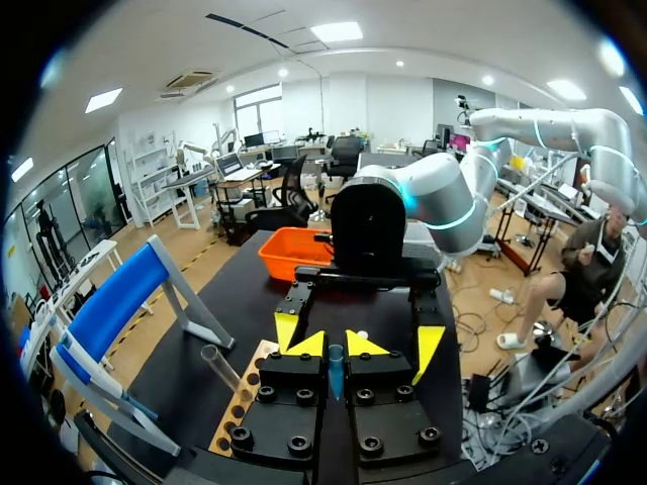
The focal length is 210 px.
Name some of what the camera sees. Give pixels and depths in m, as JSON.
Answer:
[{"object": "tube", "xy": [334, 369], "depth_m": 0.103}]

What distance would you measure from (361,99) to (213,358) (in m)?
5.322

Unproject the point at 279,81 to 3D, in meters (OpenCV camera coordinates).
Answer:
(-1.365, -4.286, 3.953)

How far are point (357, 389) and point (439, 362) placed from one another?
38.3 centimetres

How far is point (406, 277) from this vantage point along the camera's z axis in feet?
0.612

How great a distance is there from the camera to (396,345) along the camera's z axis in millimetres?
401

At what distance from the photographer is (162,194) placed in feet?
10.710

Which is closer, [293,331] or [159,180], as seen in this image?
[293,331]

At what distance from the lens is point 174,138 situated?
127.28 inches

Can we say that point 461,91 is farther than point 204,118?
No

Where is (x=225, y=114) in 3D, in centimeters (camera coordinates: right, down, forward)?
(-312.9, -400.3, 467.0)

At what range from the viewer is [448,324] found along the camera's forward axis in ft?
1.407

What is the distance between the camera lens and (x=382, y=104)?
156.68 inches

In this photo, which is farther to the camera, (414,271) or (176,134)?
(176,134)

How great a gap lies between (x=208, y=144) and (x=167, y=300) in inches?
186.14

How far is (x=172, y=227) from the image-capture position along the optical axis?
2.902 m

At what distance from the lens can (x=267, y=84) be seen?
13.238ft

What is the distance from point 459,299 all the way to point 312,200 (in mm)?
2407
